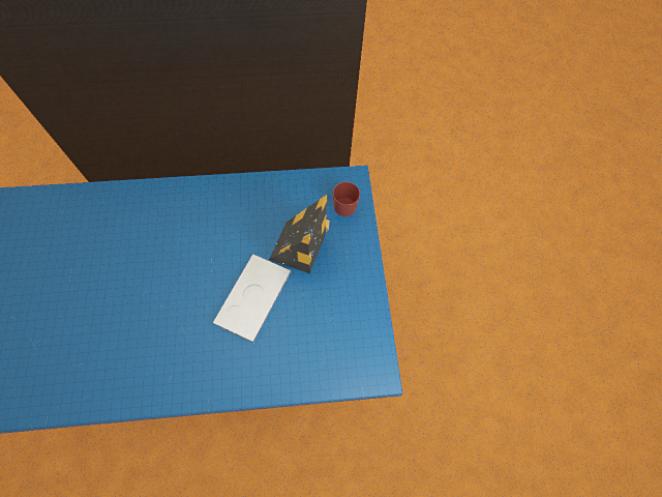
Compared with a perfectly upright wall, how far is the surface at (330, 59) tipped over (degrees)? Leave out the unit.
0
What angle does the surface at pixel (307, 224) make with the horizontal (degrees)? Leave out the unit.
61
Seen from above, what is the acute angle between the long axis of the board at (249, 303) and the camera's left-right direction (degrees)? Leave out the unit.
66
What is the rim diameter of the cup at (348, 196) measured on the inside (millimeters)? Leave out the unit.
60
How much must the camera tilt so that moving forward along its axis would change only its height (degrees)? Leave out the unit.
25
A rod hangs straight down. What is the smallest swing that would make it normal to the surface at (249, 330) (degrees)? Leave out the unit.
0
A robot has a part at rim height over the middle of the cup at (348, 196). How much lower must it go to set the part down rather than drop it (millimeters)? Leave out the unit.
60
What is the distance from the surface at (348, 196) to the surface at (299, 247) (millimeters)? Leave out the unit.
251
